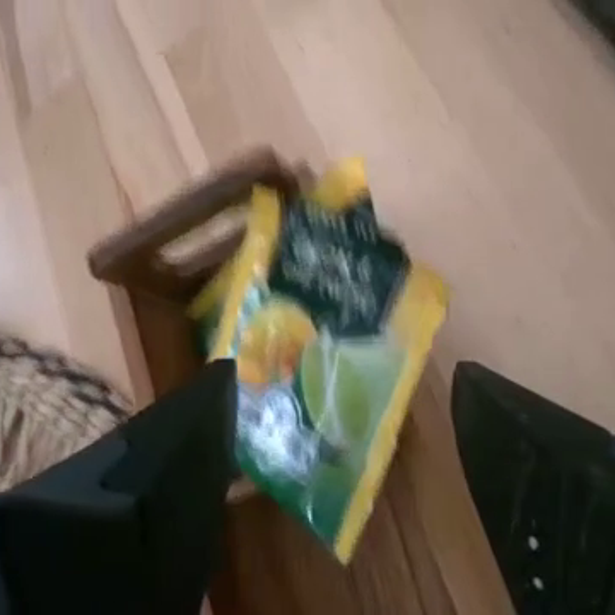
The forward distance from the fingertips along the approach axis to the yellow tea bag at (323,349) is 0.028 meters.
